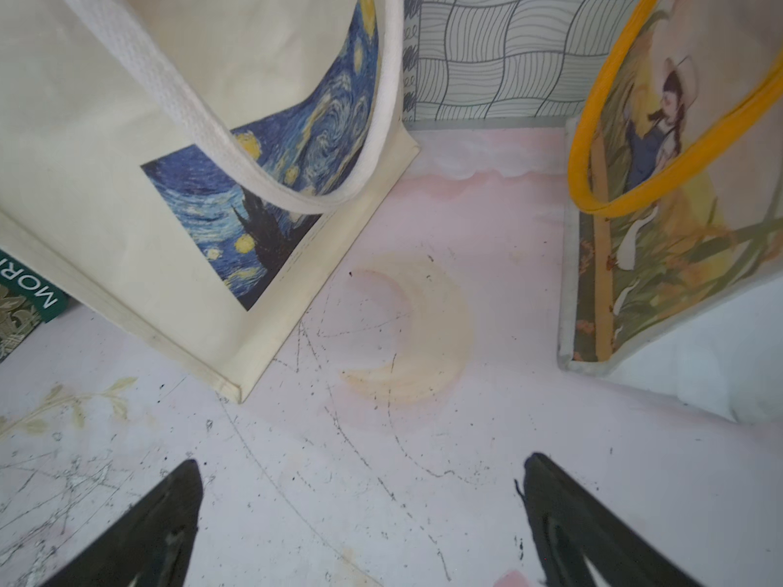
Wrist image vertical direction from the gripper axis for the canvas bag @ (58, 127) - Up.
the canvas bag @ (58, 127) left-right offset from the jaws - 5 inches to the left.
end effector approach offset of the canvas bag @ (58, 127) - 3 inches.
